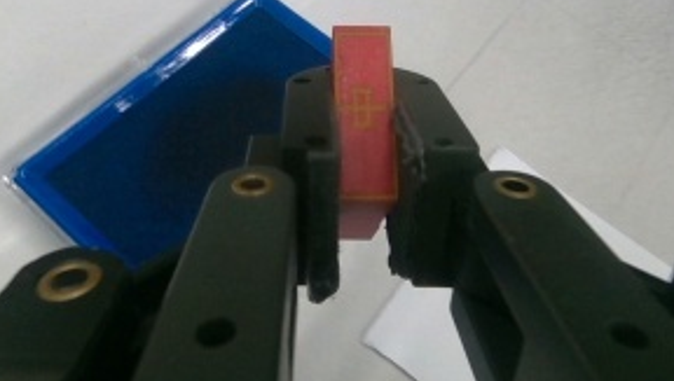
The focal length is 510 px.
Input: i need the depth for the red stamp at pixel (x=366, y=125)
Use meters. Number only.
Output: 0.101
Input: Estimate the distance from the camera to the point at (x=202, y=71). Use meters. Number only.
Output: 0.209
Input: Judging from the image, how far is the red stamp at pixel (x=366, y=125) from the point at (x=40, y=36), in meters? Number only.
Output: 0.192
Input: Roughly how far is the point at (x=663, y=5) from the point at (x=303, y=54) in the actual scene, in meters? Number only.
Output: 0.216
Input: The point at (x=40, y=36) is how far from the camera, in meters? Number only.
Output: 0.221
